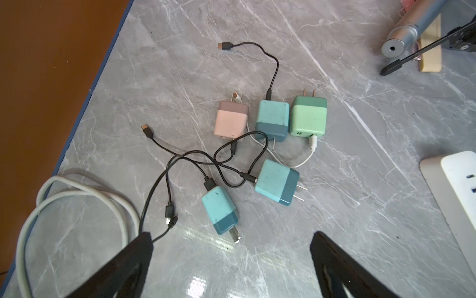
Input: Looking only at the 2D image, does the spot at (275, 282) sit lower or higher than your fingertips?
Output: In the 2D image, the spot at (275, 282) appears lower than the fingertips.
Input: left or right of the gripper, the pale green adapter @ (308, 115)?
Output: Hmm, right.
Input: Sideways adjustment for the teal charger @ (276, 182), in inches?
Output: 2 in to the right, approximately.
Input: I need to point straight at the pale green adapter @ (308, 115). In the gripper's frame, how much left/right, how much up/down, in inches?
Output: The gripper should go 4 in to the right and 1 in up.
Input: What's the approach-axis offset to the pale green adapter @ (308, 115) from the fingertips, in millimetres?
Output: Roughly 144 mm ahead of the tips.
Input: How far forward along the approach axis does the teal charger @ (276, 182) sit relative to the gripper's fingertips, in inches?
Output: Approx. 4 in.
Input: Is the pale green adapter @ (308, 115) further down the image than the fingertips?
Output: No.
